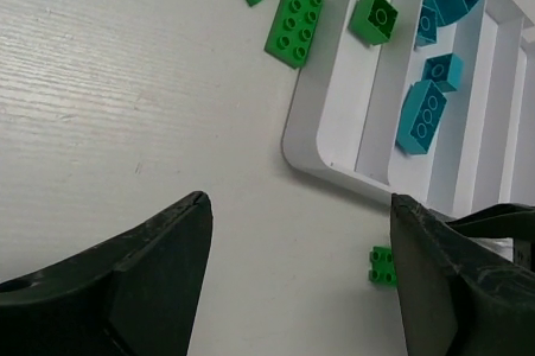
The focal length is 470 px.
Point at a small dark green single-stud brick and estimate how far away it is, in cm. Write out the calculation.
Position in the image: (374, 19)
Edge pixels: (357, 5), (391, 35)
Apparent span = √((391 − 357)² + (35 − 5)²) = 45 px
Real span ≈ 3.9 cm
Depth = focal length × real span ÷ apparent span = 470 × 3.9 ÷ 45 = 40.7 cm
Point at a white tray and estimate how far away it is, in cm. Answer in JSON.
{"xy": [484, 158], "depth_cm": 51.8}
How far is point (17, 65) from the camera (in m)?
0.245
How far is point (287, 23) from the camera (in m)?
0.346
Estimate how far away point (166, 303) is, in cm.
10.6
